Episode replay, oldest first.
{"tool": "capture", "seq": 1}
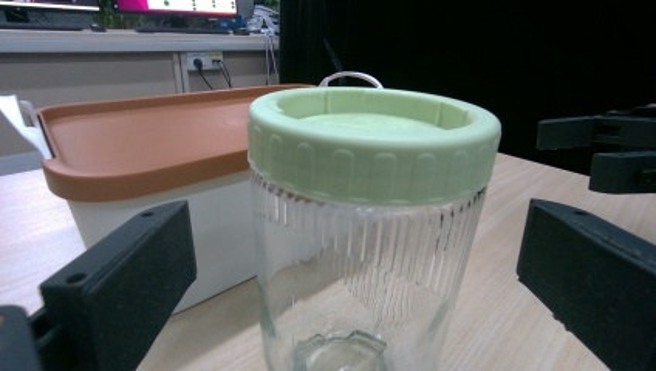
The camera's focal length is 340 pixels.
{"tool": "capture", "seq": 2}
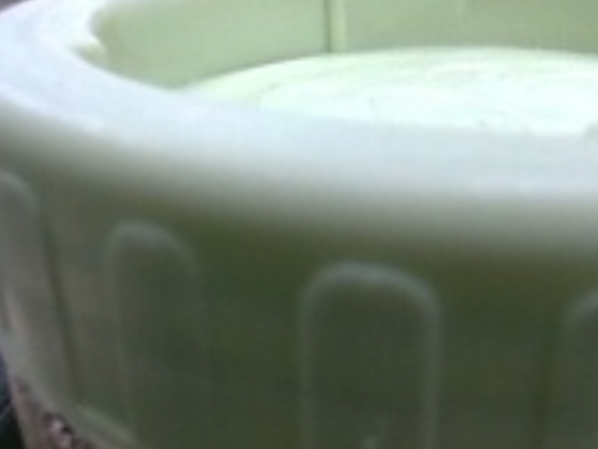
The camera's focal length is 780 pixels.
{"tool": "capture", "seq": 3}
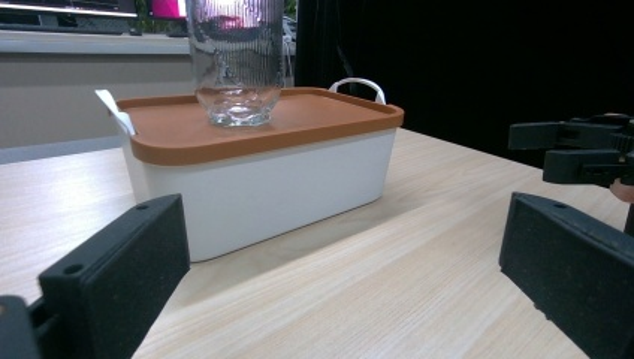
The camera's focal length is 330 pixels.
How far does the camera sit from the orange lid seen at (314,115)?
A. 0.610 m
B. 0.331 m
B
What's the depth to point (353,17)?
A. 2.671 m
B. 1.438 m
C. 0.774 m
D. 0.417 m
B
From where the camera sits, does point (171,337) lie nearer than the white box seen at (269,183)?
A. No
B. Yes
B
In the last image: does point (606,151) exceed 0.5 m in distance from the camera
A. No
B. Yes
A
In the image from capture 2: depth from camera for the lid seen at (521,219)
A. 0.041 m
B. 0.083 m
A
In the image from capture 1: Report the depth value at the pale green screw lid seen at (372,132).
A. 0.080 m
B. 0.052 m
A
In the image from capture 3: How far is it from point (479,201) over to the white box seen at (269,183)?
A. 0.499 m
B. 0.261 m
B
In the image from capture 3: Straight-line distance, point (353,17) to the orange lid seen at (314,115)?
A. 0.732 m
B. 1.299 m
B
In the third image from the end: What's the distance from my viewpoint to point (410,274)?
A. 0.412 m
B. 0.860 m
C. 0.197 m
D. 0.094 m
D
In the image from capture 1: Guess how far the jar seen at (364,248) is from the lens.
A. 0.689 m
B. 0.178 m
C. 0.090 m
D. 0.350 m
C
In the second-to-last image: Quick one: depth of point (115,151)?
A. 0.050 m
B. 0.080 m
A
